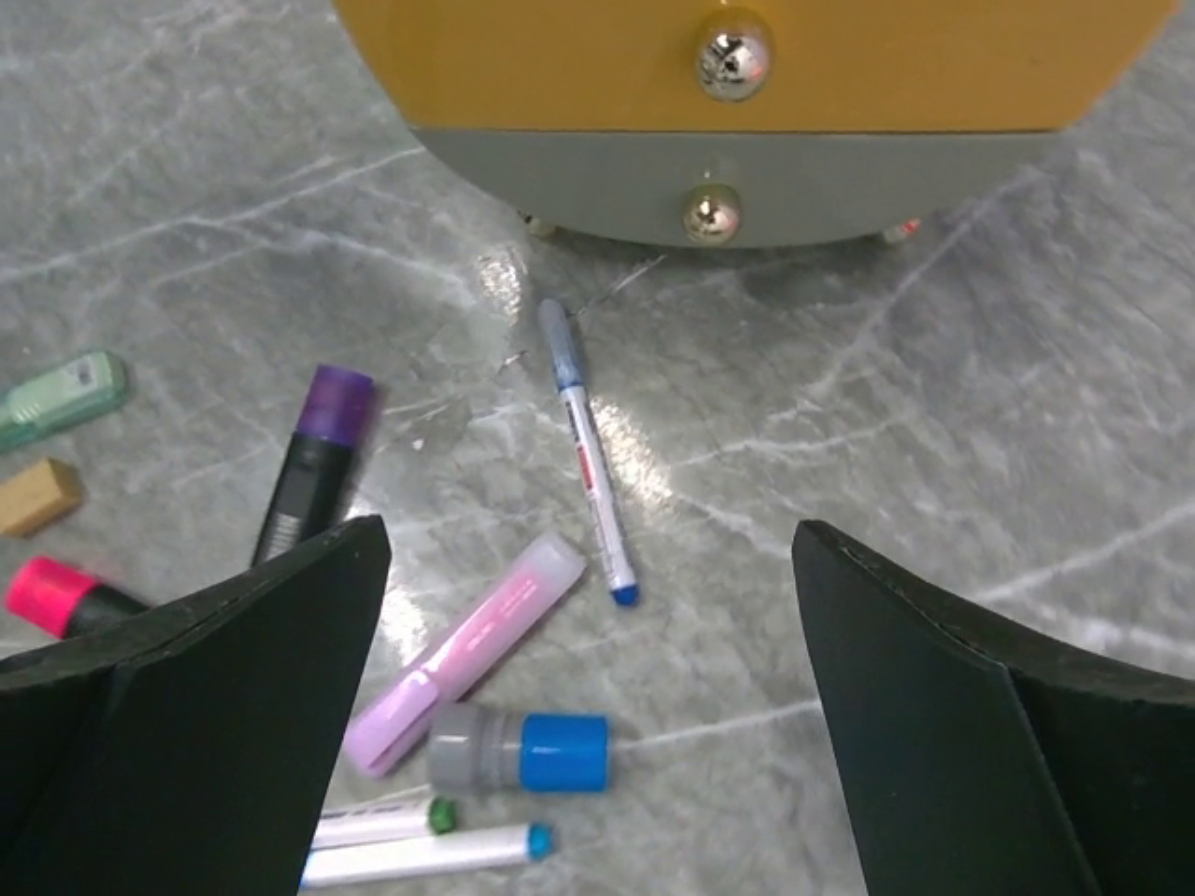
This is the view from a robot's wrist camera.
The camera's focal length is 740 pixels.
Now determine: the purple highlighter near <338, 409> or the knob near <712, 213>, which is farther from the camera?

The purple highlighter is the farther one.

